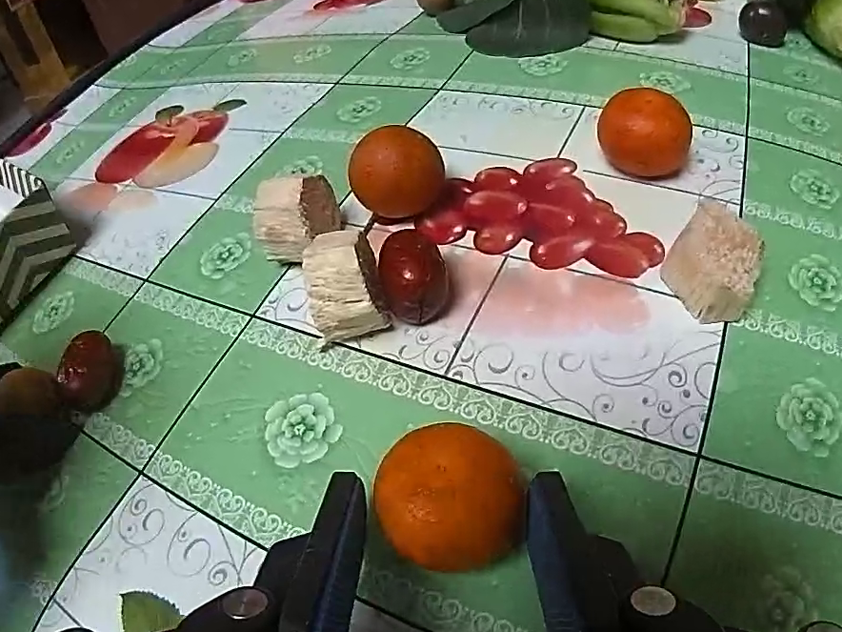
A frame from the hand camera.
(1) I'm wondering whether the round brown fruit at (411, 270) is less wide than 0.3 inches. Write 1 for yes and 0 for no.
Solution: 0
(2) I'd like to know the width of the orange at (449, 493).
Solution: Probably around 1.2 inches.
(3) Can the hand, opened 0.71 inches, get around the tangerine at (395, 171)? Write 1 for yes and 0 for no.
Solution: 0
